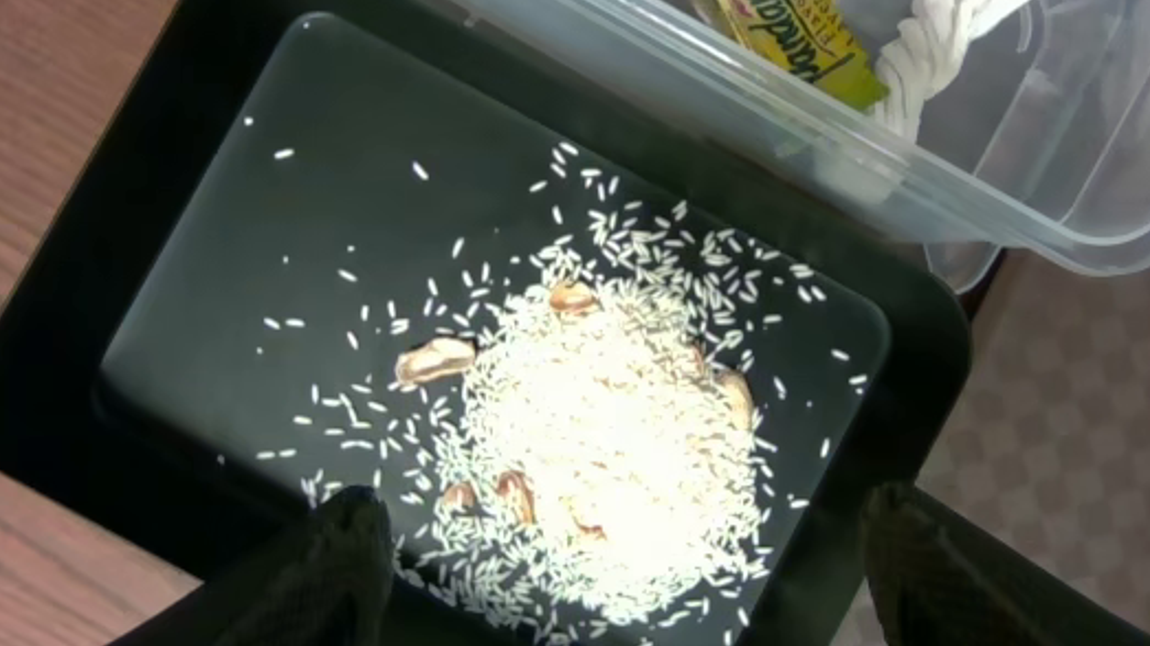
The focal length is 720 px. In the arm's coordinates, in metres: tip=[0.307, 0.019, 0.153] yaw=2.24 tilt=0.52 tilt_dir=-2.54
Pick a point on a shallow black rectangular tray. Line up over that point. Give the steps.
Shallow black rectangular tray: at (60, 433)
Going straight down, the gripper lands at: (601, 391)
Offset right in the image ≈ -0.183 m
Offset up in the image ≈ -0.015 m
Image right, in the arm's axes = (cos(yaw), sin(yaw)) = (cos(2.24), sin(2.24)) = (-0.620, 0.784)
Image up, in the arm's axes = (-sin(yaw), cos(yaw)) = (-0.784, -0.620)
Move = offset right · image right + offset up · image up = -0.183 · (-0.620, 0.784) + (-0.015) · (-0.784, -0.620) = (0.125, -0.134) m
Goal = tip + move = (0.307, 0.019) + (0.125, -0.134) = (0.432, -0.115) m
Length of the move = √(0.125² + (-0.134)²) = 0.183 m
Already lined up (within 0.02 m)? 0.183 ≥ 0.02, so no
